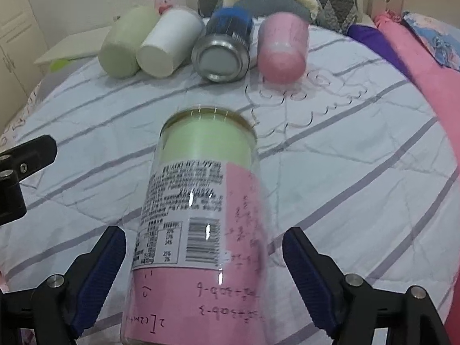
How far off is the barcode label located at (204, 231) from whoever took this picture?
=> About 10 cm
